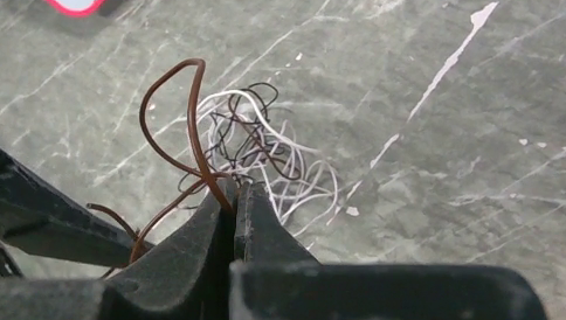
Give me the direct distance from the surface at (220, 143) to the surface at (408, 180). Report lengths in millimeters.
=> Looks like 155 mm.
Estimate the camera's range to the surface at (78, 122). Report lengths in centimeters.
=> The surface at (78, 122) sits about 48.7 cm away.
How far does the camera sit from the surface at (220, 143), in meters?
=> Somewhere near 0.421 m.
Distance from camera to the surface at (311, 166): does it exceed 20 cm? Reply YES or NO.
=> YES.
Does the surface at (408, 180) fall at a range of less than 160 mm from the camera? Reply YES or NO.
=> NO.
